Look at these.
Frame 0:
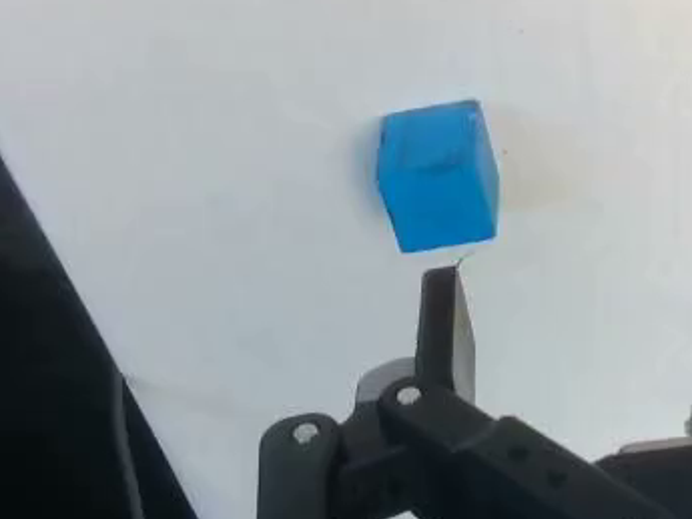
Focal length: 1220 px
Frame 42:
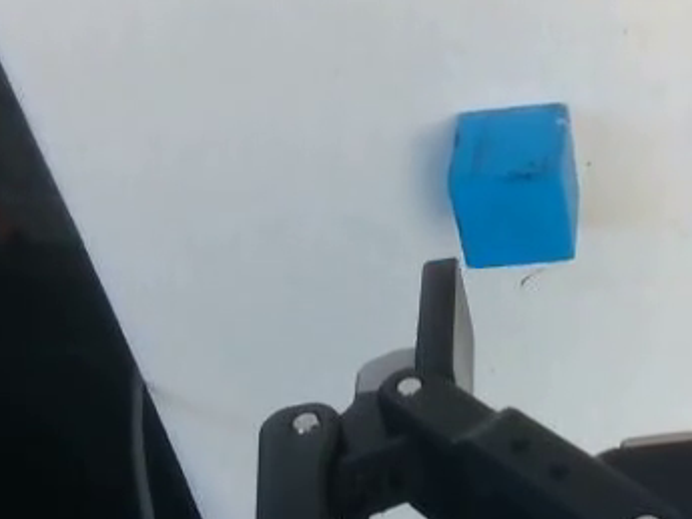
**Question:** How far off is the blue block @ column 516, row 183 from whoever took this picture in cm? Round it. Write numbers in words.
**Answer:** Fifty centimetres.

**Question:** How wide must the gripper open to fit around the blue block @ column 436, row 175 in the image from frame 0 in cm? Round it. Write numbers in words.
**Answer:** Six centimetres.

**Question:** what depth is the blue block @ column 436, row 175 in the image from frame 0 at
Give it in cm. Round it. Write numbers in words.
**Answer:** Fifty-seven centimetres.

